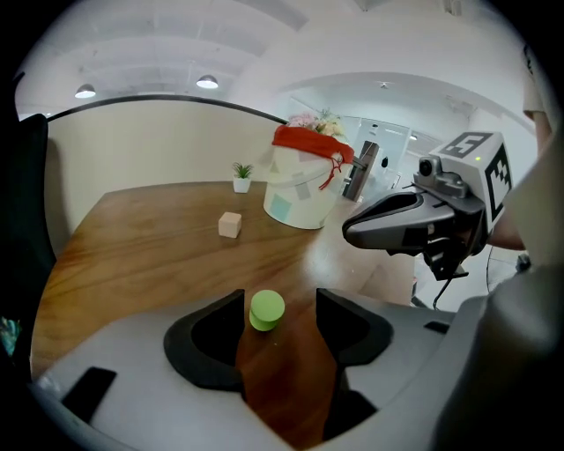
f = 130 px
The green block at column 267, row 310 lies at roughly 101 millimeters from the camera.
The distance separating the green block at column 267, row 310 and the surface at column 250, row 195 is roughly 337 millimeters.
Measured from the camera, the surface at column 309, row 128 is 376 millimeters away.
The surface at column 304, row 330 sits 115 millimeters from the camera.
